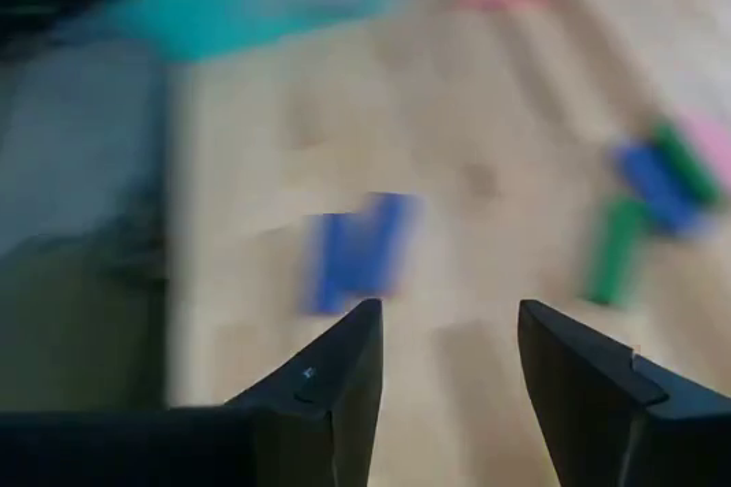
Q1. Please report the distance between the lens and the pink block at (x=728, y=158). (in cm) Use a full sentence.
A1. The camera is separated from the pink block at (x=728, y=158) by 29 centimeters.

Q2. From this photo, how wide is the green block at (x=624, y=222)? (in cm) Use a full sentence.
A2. To grasp the green block at (x=624, y=222), the gripper must open about 2 centimeters.

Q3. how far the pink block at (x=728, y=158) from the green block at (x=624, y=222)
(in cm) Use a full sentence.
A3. The segment joining the pink block at (x=728, y=158) and the green block at (x=624, y=222) has a length of 8 centimeters.

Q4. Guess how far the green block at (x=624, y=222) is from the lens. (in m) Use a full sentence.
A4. The estimated depth of the green block at (x=624, y=222) from the camera is 0.29 meters.

